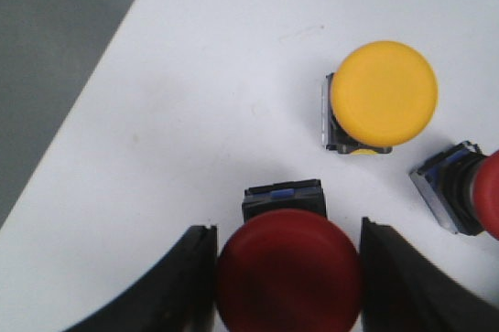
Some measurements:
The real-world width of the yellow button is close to 0.038 meters.
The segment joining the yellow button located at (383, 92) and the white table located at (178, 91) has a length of 0.116 meters.
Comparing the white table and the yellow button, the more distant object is the white table.
